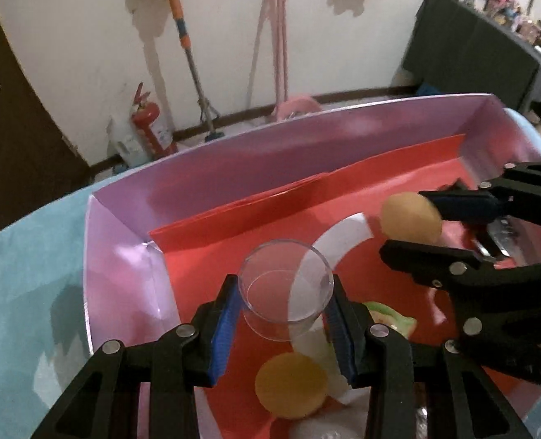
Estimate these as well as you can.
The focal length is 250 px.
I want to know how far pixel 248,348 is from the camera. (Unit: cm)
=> Approximately 13.6 centimetres
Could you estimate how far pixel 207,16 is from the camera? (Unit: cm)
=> Approximately 70.3 centimetres
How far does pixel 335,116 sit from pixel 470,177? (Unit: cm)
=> Approximately 16.0 centimetres
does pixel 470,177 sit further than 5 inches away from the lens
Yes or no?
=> Yes
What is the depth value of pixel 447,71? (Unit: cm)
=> Approximately 84.5 centimetres
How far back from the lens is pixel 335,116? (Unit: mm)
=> Approximately 129 millimetres
